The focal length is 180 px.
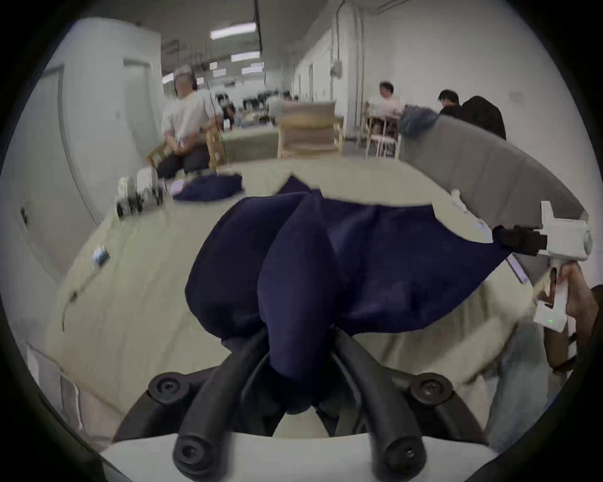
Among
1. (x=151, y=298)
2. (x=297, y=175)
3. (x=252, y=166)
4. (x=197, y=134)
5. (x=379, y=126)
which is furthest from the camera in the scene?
(x=379, y=126)

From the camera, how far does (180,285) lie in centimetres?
33.8

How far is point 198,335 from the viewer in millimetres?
263

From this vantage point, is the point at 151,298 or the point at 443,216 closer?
the point at 151,298

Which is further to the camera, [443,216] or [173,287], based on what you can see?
[443,216]

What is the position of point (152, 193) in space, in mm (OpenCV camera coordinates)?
(-678, -219, 608)

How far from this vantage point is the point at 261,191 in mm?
643

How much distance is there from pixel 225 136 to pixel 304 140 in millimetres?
1076

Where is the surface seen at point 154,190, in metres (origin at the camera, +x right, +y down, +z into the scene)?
(-0.673, -0.235, 0.616)

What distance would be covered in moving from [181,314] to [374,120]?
3.129 m

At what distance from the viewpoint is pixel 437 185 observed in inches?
29.19

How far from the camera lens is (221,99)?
2.137 m

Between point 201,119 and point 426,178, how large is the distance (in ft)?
5.093

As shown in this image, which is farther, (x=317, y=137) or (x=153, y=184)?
(x=317, y=137)

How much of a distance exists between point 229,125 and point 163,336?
2.880 meters

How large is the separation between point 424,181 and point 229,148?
186.7 cm

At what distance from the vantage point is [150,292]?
0.318 metres

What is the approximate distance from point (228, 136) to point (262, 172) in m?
1.333

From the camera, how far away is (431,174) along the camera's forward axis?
0.775 metres

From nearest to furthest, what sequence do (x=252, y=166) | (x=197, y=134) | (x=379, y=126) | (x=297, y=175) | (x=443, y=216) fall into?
(x=443, y=216), (x=297, y=175), (x=252, y=166), (x=197, y=134), (x=379, y=126)

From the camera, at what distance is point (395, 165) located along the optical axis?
0.915 metres

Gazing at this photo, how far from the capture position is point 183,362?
8.71 inches

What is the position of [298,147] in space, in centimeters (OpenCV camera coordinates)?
(-2.9, -76.1, 132.1)
